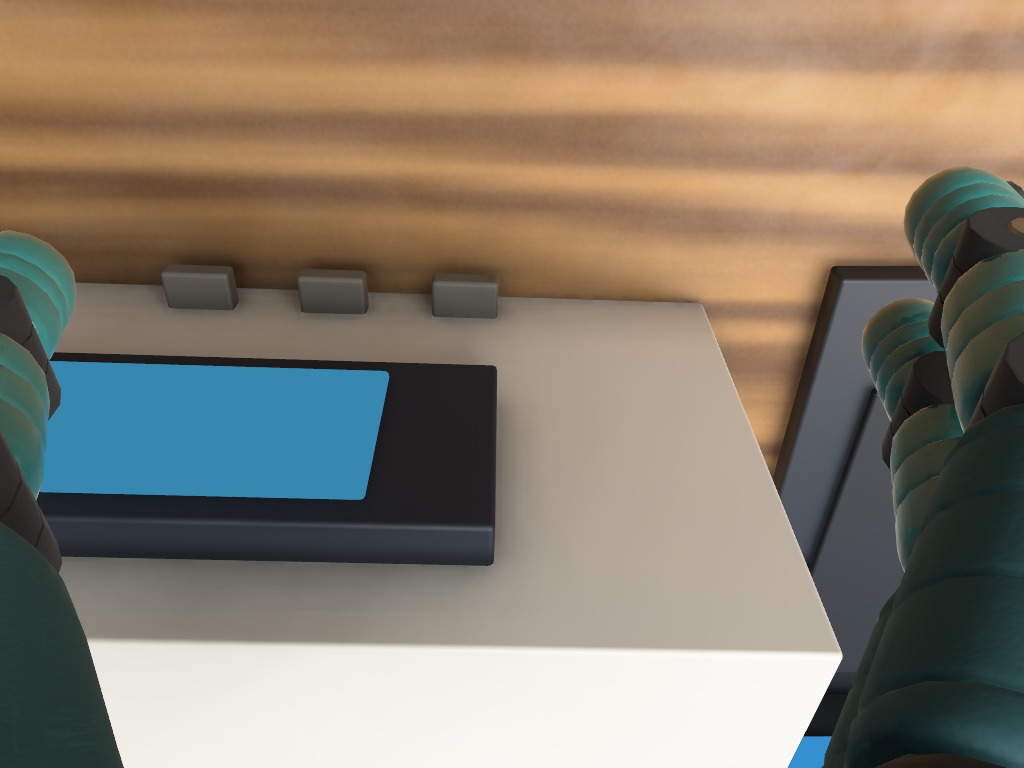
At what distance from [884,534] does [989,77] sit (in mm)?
249

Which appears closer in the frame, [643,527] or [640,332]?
[643,527]

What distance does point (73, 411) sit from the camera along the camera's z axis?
259mm

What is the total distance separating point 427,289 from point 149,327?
12.4cm

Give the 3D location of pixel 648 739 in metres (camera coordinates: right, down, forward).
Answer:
(0.043, 0.112, 0.243)

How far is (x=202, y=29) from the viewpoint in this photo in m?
0.301

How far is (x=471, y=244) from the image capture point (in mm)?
357

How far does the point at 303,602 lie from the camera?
0.225 m

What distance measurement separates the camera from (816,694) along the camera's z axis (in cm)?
22.9

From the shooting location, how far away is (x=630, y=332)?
1.151ft

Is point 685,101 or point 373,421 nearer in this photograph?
point 373,421

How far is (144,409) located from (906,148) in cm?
32.2

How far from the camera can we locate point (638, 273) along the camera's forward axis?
1.203ft

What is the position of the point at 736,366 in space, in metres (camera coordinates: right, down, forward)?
(0.116, -0.009, 0.400)

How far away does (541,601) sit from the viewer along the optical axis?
0.229m

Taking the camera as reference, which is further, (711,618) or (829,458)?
(829,458)

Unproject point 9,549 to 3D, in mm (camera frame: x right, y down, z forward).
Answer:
(-46, 15, 70)

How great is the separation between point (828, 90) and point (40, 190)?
0.340 meters

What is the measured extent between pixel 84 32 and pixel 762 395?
13.80 inches

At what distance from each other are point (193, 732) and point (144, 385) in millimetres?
116

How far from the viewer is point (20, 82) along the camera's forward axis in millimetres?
313

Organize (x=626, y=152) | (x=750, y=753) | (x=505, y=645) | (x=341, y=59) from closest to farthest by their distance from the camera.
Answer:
(x=505, y=645) → (x=750, y=753) → (x=341, y=59) → (x=626, y=152)

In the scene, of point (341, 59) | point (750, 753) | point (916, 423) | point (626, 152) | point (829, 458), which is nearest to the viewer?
point (916, 423)
